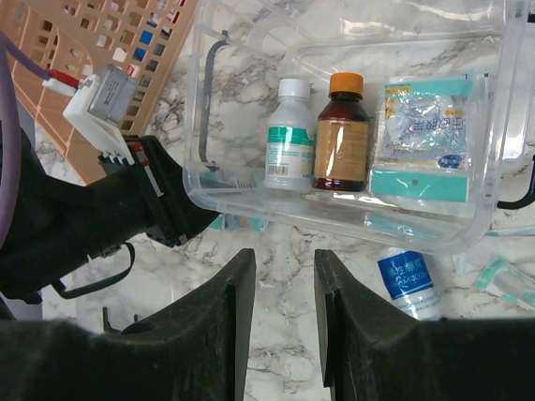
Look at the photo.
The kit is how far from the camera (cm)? 25.0 centimetres.
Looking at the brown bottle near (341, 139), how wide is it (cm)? 4.4 centimetres.
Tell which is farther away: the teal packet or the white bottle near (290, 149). The white bottle.
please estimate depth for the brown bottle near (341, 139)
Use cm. 30.2 centimetres.
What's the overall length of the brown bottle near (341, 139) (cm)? 9.8 centimetres.
